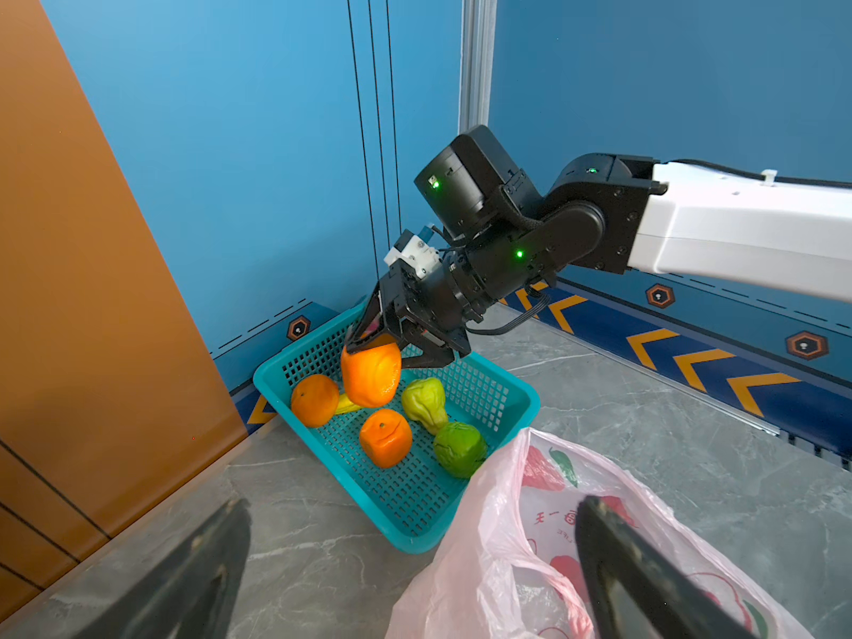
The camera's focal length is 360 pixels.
Operator: Edge to edge, how wide is the large orange at (385, 435)? Use a full sentence.
Robot: The span of the large orange at (385, 435) from edge to edge is 7.3 cm.
Operator: Find the distance between the teal basket at (410, 496) and the large orange at (385, 435). Use a full sentence.
Robot: Going straight from the teal basket at (410, 496) to the large orange at (385, 435) covers 8.2 cm.
Operator: Of the two, the plastic bag and the large orange at (385, 435), which is closest to the camera? Use a full sentence.
Robot: Between the plastic bag and the large orange at (385, 435), the one closer to the camera is the plastic bag.
